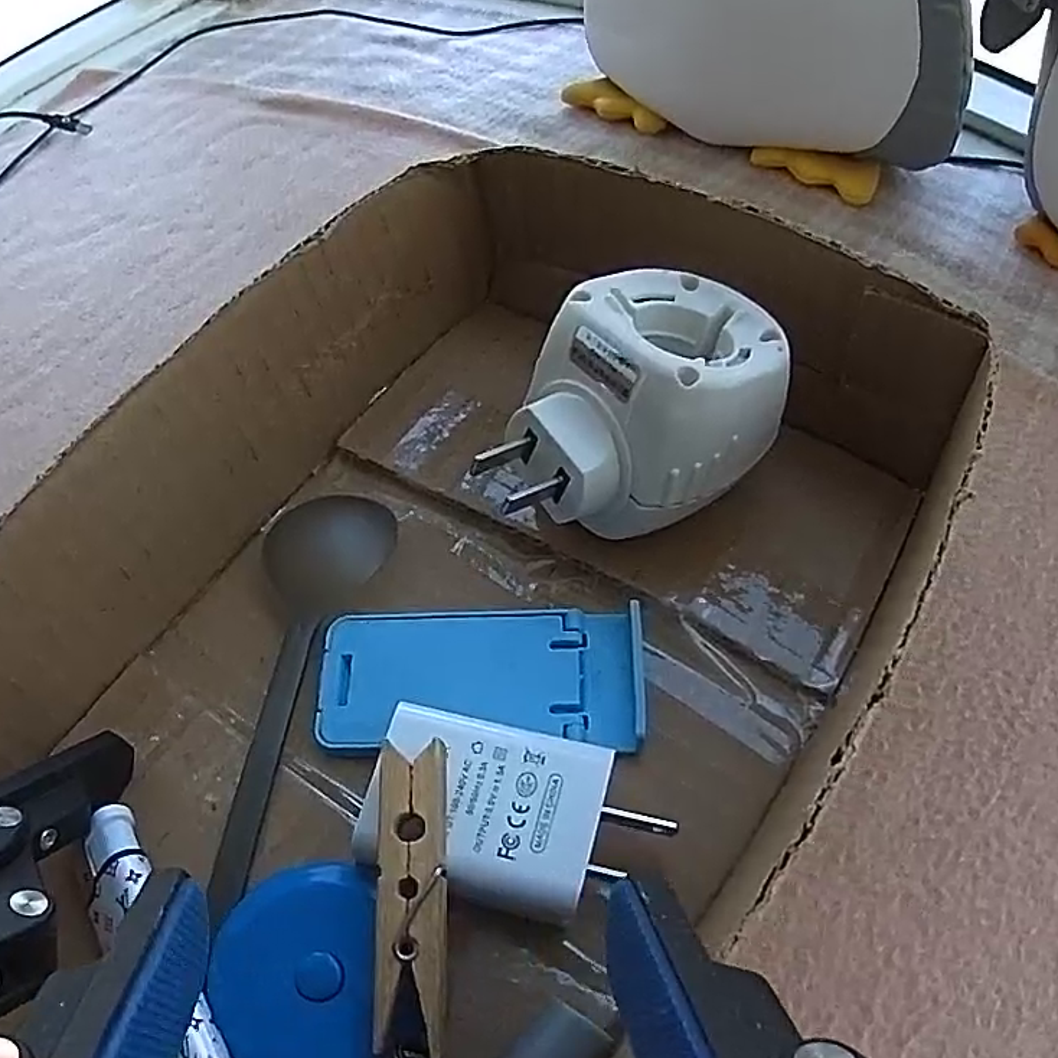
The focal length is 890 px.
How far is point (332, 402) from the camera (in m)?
0.250
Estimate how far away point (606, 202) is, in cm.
22.2
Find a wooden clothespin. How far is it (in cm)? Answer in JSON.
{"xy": [411, 786], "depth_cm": 16.3}
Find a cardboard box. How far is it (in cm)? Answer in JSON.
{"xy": [379, 356], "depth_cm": 25.5}
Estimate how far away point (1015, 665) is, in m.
0.193
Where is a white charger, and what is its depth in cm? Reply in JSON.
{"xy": [523, 792], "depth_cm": 17.2}
